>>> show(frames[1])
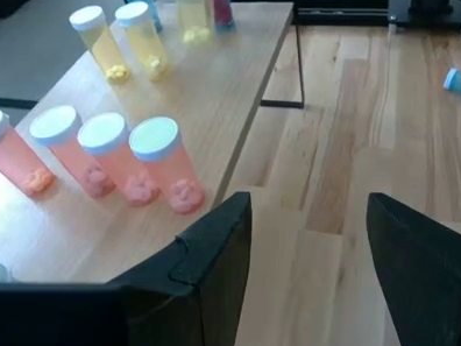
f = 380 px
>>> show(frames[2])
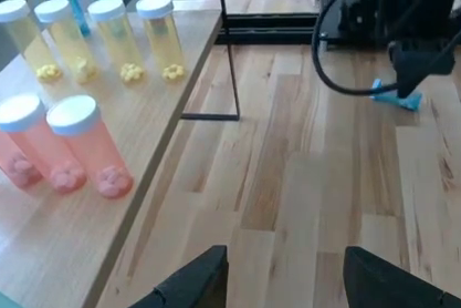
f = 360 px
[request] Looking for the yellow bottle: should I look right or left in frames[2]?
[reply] left
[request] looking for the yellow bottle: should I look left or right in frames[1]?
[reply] left
